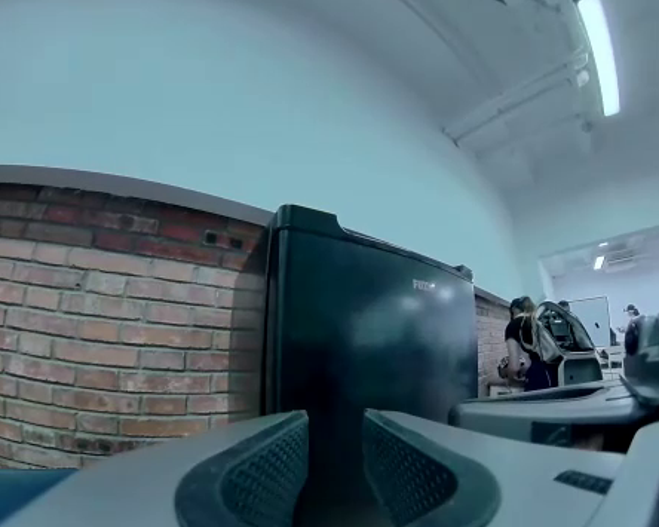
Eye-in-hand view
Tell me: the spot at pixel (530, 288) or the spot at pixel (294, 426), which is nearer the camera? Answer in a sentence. I'd say the spot at pixel (294, 426).
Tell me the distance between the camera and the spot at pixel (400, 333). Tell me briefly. Close to 0.27 meters.
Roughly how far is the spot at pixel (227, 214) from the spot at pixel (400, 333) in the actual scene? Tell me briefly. Around 0.57 meters, point to point.
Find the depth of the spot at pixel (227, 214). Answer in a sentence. I'd estimate 0.62 meters.
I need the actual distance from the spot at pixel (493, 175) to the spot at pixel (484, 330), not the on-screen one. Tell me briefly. Somewhere around 2.08 meters.
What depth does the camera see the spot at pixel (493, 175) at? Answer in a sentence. Its depth is about 2.45 meters.
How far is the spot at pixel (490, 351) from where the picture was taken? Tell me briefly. About 1.55 meters.
